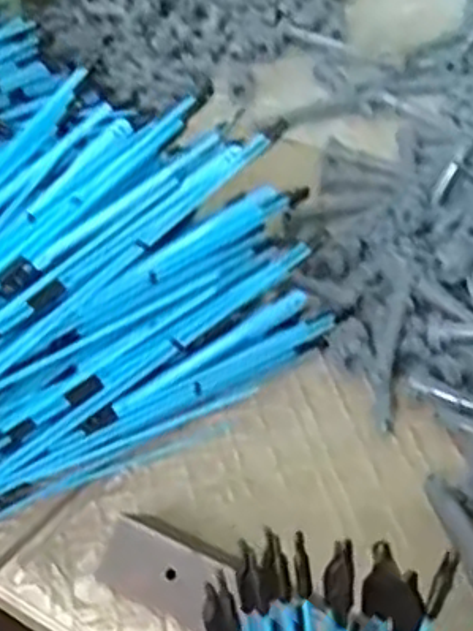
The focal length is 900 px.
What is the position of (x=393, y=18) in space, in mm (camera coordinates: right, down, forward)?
(160, -304, 993)

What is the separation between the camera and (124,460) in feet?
1.615

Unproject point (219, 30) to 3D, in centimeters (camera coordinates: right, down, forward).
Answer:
(-1.9, -27.5, 92.2)

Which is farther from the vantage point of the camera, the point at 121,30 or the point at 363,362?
the point at 121,30

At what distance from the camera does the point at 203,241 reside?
50.5cm

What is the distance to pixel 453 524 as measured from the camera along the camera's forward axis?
0.456m

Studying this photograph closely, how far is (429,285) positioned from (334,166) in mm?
206

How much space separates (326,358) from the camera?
0.564 metres

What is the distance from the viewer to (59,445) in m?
0.462

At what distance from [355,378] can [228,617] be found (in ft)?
1.027

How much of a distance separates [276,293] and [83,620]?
0.232 metres

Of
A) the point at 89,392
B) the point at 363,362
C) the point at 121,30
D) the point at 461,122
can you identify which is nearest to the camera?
the point at 89,392

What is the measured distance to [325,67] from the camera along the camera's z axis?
881mm

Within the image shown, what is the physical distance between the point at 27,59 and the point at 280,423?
0.408 m

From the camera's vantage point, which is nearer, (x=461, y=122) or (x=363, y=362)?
(x=363, y=362)

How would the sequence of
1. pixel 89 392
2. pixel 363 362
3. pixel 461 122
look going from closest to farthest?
pixel 89 392
pixel 363 362
pixel 461 122

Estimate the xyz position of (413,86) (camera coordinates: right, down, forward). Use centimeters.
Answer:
(15.3, -19.7, 83.1)

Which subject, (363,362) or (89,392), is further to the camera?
(363,362)

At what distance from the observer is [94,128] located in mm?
562

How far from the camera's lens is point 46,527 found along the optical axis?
18.14 inches

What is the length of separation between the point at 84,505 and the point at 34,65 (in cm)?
42.8

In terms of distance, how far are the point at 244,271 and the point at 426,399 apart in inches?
5.13

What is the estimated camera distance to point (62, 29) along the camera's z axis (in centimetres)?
90.4
